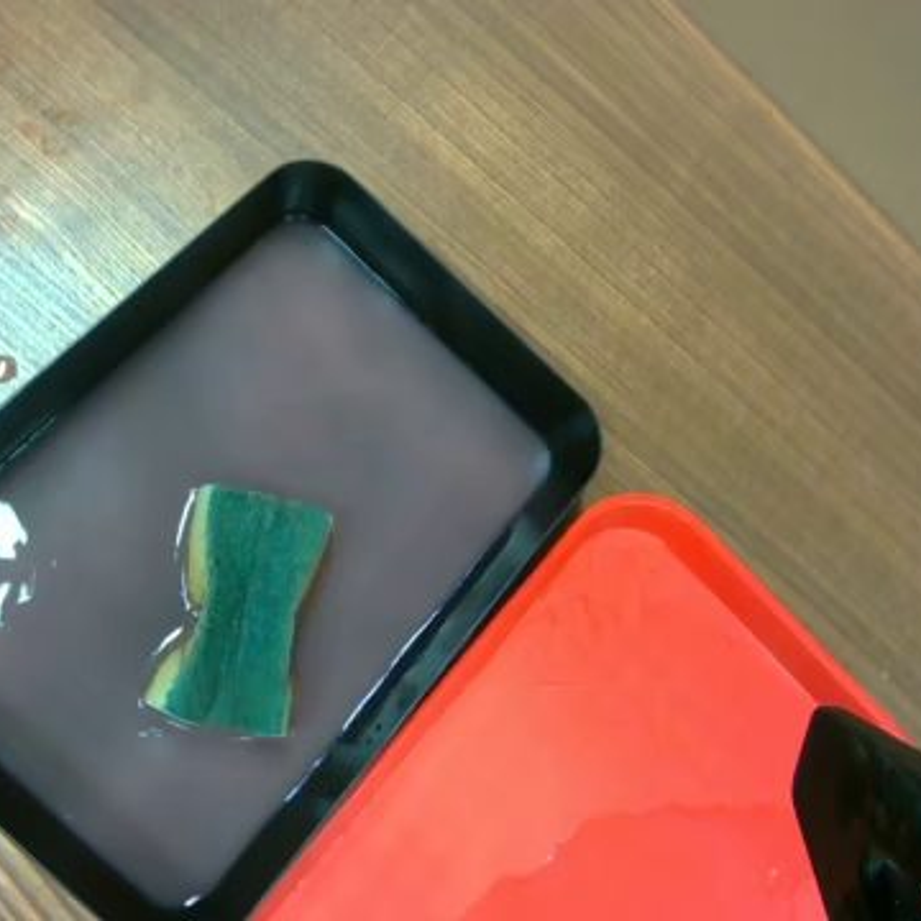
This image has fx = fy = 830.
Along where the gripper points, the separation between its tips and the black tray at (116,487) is 22.7 centimetres.
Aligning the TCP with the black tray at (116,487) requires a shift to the left.
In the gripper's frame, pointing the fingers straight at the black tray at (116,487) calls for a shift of 10.9 centimetres left and 8.5 centimetres down.
